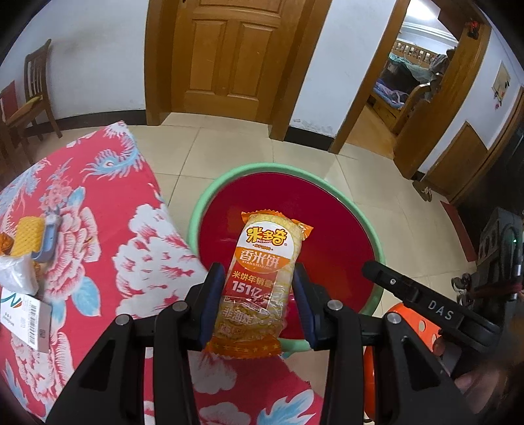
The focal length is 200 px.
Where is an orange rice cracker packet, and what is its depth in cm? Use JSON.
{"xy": [267, 258], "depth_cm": 11.4}
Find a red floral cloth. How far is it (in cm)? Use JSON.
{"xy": [98, 229], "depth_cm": 15.6}
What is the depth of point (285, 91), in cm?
105.2
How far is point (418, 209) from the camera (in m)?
1.317
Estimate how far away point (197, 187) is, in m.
0.940
